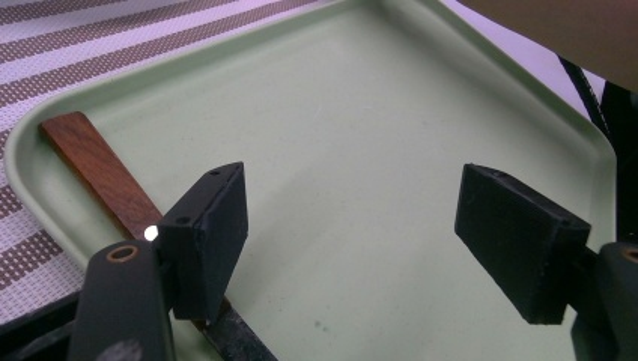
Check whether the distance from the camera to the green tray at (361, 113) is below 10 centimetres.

no

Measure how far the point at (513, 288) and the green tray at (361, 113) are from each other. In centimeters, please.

15.3 centimetres

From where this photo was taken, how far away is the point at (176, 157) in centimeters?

14.9 centimetres

